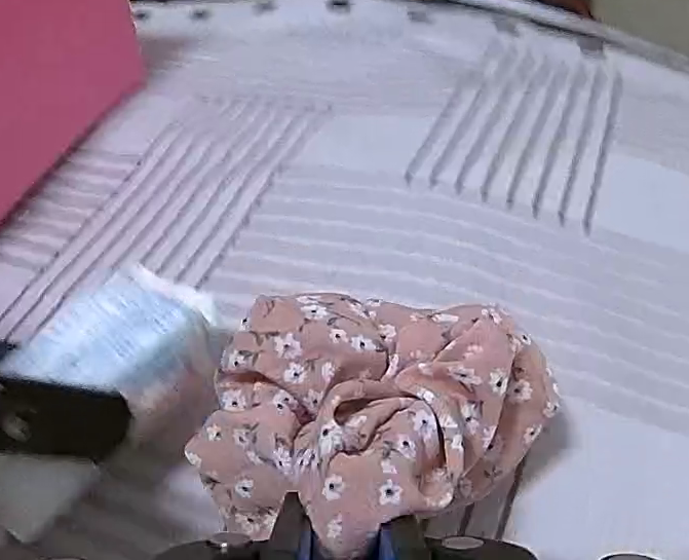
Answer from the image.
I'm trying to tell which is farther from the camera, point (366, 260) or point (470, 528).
point (366, 260)

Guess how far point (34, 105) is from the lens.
~32.5 centimeters

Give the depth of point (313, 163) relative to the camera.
~32.5 centimeters

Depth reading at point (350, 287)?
~26.4 centimeters

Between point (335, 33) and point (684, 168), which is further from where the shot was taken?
point (335, 33)

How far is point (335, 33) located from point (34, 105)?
~18.9 centimeters

